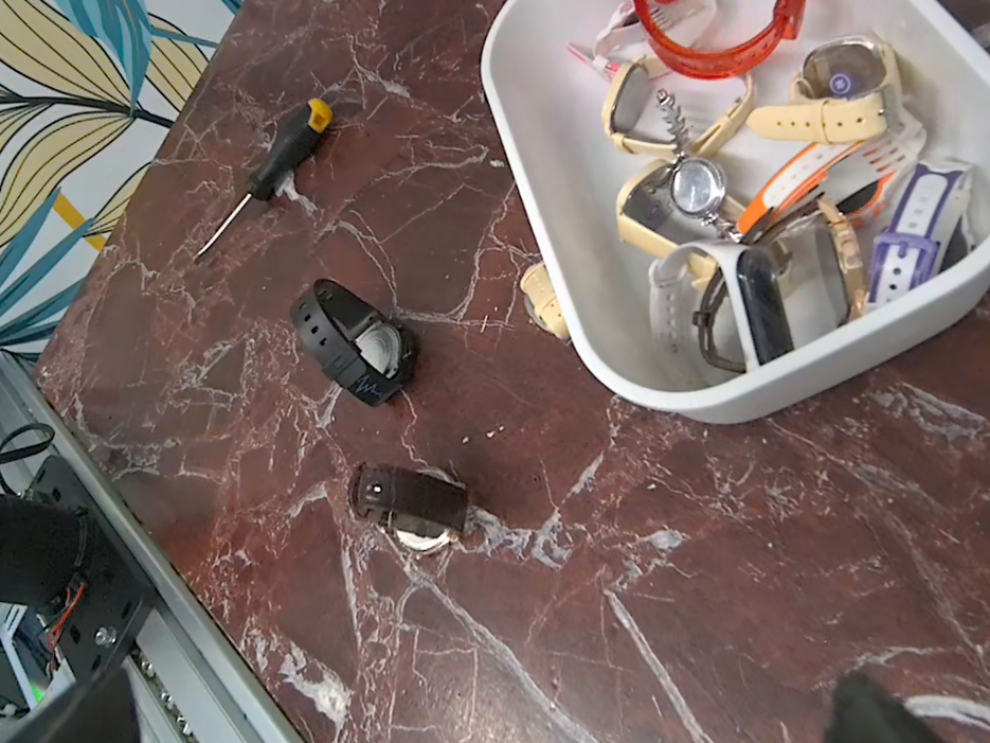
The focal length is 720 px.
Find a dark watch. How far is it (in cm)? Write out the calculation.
Position in the image: (381, 354)
Edges: (294, 305), (408, 380)
Size in pixels = sqrt((408 - 294)**2 + (380 - 305)**2) = 136 px
Actual size ~ 7.5 cm
Depth = focal length * actual size / size in pixels = 720 * 7.5 / 136 = 39.7 cm
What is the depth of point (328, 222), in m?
0.509
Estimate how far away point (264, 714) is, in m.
0.380
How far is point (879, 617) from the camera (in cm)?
24.9
